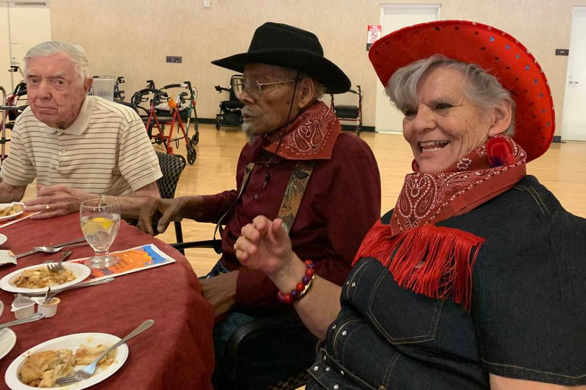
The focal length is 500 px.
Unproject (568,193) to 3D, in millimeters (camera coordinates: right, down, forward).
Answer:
(3504, -23, 6387)

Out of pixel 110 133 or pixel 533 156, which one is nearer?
pixel 533 156

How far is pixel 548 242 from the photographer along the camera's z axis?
91 centimetres

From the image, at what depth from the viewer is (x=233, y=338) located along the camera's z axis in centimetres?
152

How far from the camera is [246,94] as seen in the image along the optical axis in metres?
2.04

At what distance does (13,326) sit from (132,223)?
136 cm

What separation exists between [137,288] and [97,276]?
5.5 inches

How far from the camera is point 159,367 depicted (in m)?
0.96

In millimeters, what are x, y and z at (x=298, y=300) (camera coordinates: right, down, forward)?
(15, 313, 1487)

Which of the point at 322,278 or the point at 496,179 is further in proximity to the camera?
the point at 322,278

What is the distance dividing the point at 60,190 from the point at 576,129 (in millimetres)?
12170

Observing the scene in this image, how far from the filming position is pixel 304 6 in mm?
12039

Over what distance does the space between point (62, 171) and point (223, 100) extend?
35.7 feet

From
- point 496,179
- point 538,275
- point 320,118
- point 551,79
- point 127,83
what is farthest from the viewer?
point 127,83

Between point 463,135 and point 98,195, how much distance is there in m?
1.60

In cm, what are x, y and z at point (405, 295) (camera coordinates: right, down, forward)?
(24, 22, 108)

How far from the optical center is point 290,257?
148 cm

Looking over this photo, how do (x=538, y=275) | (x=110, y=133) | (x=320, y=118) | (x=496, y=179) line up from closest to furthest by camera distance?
(x=538, y=275)
(x=496, y=179)
(x=320, y=118)
(x=110, y=133)

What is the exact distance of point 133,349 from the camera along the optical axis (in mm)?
998

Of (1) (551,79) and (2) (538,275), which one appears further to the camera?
(1) (551,79)

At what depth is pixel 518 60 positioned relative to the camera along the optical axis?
3.82 ft

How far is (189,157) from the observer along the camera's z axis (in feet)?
25.5

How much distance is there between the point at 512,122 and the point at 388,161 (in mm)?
7145
